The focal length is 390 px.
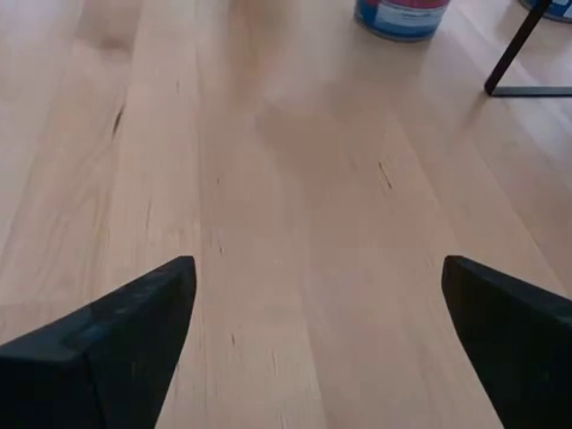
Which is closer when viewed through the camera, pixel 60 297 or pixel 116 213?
pixel 60 297

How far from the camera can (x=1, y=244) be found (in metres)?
0.19

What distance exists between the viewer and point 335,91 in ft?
0.97

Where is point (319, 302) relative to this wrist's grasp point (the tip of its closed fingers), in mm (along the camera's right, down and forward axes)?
(8, 24, 80)

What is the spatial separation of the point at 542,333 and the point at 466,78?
30.5 cm

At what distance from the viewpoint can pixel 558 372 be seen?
0.07 meters

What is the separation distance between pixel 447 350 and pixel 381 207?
0.09m

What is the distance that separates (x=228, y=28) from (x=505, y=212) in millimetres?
266

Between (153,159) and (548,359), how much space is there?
21.7 centimetres

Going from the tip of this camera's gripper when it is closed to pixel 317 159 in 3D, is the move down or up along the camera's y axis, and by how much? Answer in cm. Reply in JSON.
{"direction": "up", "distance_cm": 5.4}

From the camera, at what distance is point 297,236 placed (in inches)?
8.31

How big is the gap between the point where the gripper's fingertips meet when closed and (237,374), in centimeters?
8.1

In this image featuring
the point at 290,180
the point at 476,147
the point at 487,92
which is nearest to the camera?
the point at 290,180

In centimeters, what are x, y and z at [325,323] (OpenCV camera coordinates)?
(1.9, 5.1, 18.3)

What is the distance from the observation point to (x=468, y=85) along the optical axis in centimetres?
31.7

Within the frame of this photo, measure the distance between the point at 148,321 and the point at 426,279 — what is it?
0.16 m

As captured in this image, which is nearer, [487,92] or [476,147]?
[476,147]

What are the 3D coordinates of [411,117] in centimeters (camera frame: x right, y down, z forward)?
(9.2, -7.1, 28.5)

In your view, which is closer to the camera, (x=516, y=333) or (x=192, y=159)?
(x=516, y=333)

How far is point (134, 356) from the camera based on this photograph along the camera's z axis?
72 millimetres

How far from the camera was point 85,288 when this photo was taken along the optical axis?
0.593 ft

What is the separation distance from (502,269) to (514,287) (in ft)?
0.48

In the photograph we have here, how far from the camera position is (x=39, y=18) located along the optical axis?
321mm

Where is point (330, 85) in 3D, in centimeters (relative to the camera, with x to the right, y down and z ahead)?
(3.4, -10.0, 29.9)

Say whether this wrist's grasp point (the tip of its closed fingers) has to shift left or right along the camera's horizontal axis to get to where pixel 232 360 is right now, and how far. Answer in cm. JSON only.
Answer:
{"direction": "left", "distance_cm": 3.2}

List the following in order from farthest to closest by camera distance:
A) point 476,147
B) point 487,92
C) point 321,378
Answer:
point 487,92, point 476,147, point 321,378

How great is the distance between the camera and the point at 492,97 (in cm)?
31.1
